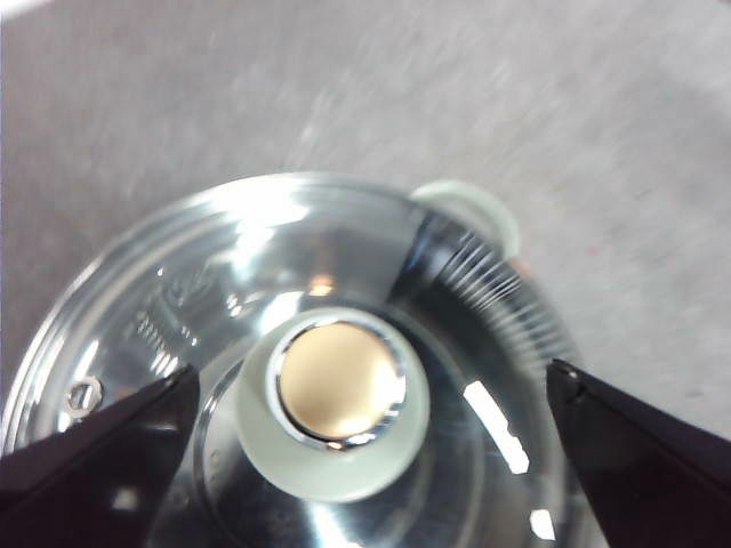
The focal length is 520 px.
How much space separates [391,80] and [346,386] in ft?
1.327

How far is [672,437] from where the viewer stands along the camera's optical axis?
0.090 meters

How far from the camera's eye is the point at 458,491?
0.300 metres

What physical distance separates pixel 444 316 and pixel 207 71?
1.099ft

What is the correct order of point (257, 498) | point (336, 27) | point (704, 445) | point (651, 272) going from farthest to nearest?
point (336, 27), point (651, 272), point (257, 498), point (704, 445)

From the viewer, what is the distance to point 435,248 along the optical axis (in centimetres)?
28.3

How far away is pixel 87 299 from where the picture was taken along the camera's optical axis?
0.231m

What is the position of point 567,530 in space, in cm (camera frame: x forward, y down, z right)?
(22.5, 11.0, 8.3)

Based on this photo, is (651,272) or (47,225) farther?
(651,272)

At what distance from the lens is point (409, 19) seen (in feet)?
1.806

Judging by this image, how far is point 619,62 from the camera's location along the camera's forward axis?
0.565m

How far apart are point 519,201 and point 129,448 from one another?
413mm

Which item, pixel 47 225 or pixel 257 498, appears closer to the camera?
pixel 257 498

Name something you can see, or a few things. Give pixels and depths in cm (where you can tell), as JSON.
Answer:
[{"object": "glass lid", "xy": [230, 251]}, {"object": "knob", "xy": [339, 400], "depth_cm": 16.8}]

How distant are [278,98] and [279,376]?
364mm

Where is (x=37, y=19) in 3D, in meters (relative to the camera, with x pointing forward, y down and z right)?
(0.476, -0.235, -0.310)

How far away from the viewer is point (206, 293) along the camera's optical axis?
0.918 ft

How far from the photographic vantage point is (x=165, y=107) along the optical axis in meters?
0.450
